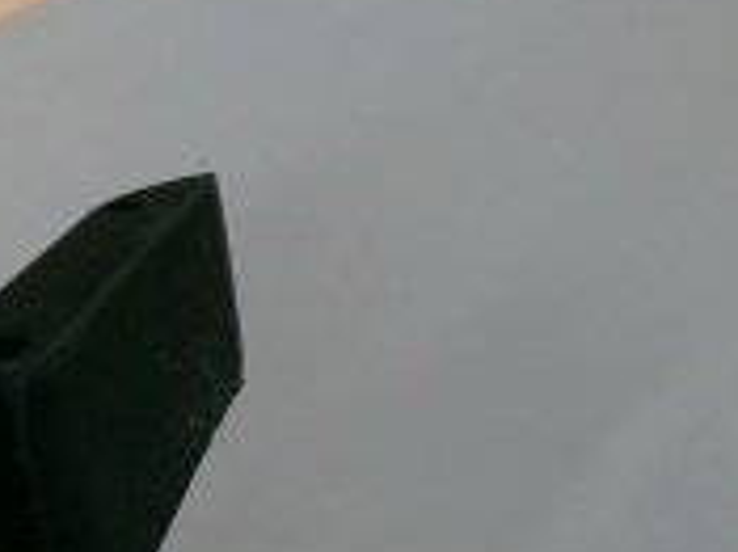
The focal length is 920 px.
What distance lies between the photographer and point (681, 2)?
0.959ft

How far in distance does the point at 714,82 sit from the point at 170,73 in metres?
0.168

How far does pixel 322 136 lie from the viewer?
277 millimetres

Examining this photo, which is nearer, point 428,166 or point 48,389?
point 48,389

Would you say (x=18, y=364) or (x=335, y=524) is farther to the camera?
(x=335, y=524)

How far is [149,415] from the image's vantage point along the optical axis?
0.089 metres

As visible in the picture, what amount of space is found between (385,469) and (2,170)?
5.79 inches

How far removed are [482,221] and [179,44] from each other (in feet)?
0.388

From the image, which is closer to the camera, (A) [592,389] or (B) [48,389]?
(B) [48,389]

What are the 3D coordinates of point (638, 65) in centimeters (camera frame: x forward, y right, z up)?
(27.9, 8.4, 6.6)

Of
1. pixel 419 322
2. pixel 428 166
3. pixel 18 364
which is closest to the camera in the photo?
pixel 18 364

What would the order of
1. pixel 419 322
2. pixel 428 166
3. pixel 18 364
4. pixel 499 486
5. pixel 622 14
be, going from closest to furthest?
pixel 18 364 → pixel 499 486 → pixel 419 322 → pixel 428 166 → pixel 622 14

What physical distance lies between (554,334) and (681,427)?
4.0cm

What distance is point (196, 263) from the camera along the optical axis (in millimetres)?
99

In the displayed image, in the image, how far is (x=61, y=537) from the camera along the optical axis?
78 mm

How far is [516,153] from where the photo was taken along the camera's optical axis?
0.870ft

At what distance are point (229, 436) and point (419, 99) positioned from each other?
4.60 inches

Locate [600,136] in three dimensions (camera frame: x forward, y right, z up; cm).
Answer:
(26.5, 6.9, 4.1)

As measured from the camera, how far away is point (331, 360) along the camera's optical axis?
236mm

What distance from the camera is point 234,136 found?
0.921 feet

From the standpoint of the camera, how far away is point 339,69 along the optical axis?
0.956 feet

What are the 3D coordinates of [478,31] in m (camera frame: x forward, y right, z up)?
(0.294, 0.036, 0.078)

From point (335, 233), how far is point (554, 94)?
81mm
